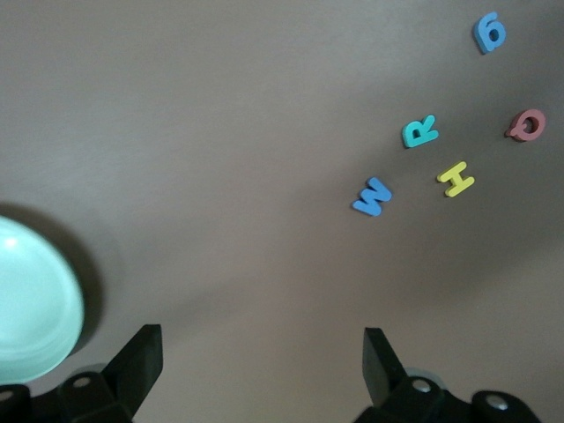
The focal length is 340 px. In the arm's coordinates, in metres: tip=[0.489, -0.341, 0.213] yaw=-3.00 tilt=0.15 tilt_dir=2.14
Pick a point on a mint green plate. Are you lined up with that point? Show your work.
Mint green plate: at (41, 306)
Where the gripper would land: (262, 227)
Gap right in the picture ≈ -0.248 m
Gap up in the picture ≈ -0.079 m
Picture right, in the arm's axes = (cos(yaw), sin(yaw)) = (cos(-3.00), sin(-3.00)) = (-0.990, -0.141)
Picture up, in the arm's axes = (-sin(yaw), cos(yaw)) = (0.141, -0.990)
Move = gap right × picture right + gap up × picture up = -0.248 × (-0.990, -0.141) + (-0.079) × (0.141, -0.990) = (0.234, 0.113) m
Goal = tip + move = (0.489, -0.341) + (0.234, 0.113) = (0.723, -0.228) m
Distance to move = √(0.234² + 0.113²) = 0.260 m
Lined up (within 0.02 m)? 0.260 ≥ 0.02, so no
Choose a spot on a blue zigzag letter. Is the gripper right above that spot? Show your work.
Blue zigzag letter: at (374, 194)
Where the gripper would land: (262, 227)
Gap right in the picture ≈ 0.123 m
Gap up in the picture ≈ 0.034 m
Picture right, in the arm's axes = (cos(yaw), sin(yaw)) = (cos(-3.00), sin(-3.00)) = (-0.990, -0.141)
Picture up, in the arm's axes = (-sin(yaw), cos(yaw)) = (0.141, -0.990)
Move = gap right × picture right + gap up × picture up = 0.123 × (-0.990, -0.141) + 0.034 × (0.141, -0.990) = (-0.117, -0.051) m
Goal = tip + move = (0.489, -0.341) + (-0.117, -0.051) = (0.372, -0.392) m
Distance to move = √((-0.117)² + (-0.051)²) = 0.128 m
Lined up (within 0.02 m)? 0.128 ≥ 0.02, so no
